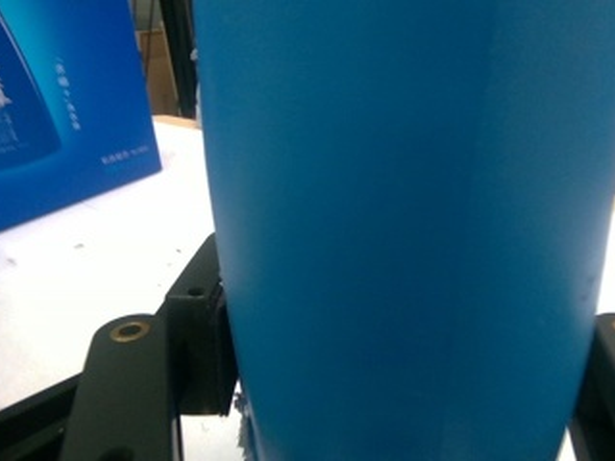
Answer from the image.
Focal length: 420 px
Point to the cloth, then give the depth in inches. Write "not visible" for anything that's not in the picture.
not visible

Judging from the image, how far is the bottle at pixel (421, 221) from the spot at (452, 302)? Reply in plain English. Write "not visible" for anything that's not in the picture.
Roughly 0.4 in.

Where along the depth axis is the spot at (0, 77), counting from the camera? Reply in plain English.
It's about 12.8 in away.

